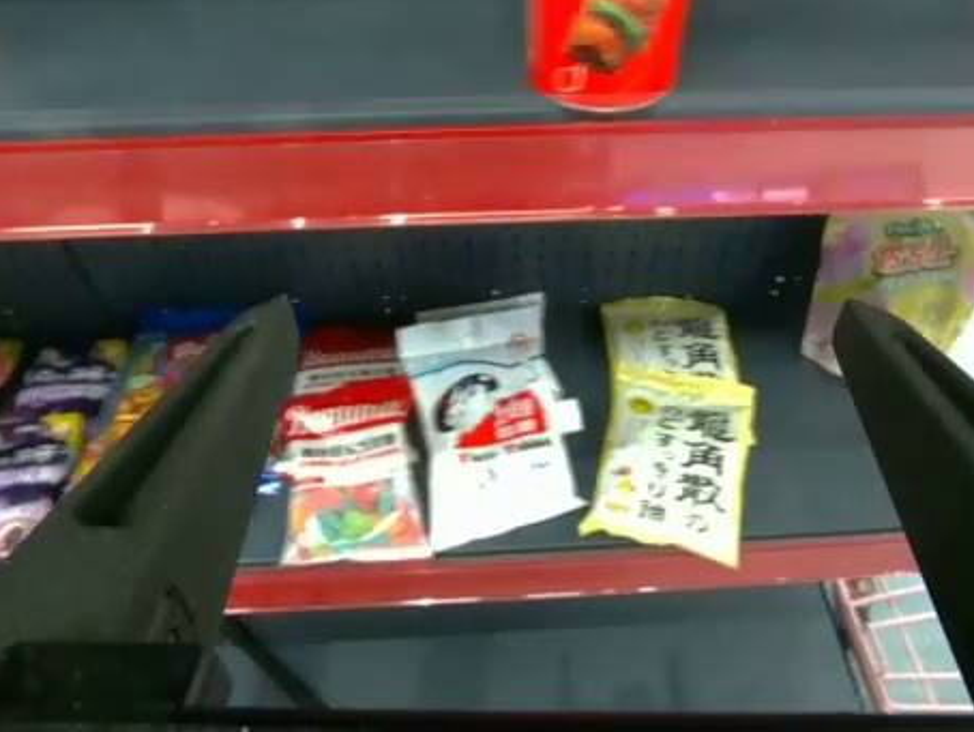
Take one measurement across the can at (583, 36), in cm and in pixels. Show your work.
True size ≈ 6.2 cm
Edges: (528, 36), (683, 36)
Size in pixels = 683 - 528 = 155 px
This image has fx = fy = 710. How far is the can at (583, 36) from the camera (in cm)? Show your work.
Distance = focal length * true size / size in pixels = 710 * 6.2 / 155 = 28.4 cm
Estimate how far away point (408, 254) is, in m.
0.737
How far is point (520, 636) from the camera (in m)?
0.955
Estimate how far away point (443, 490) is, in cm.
62.6
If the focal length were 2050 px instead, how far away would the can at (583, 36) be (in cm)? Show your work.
Distance = focal length * true size / size in pixels = 2050 * 6.2 / 155 = 82.0 cm
